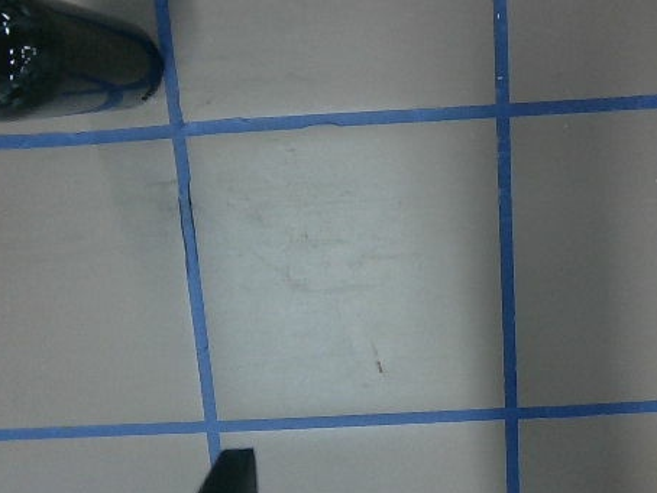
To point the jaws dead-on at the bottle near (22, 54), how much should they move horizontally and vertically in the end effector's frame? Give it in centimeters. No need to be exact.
20 cm left / 12 cm up
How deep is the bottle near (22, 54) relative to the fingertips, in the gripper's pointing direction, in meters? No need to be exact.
0.19 m
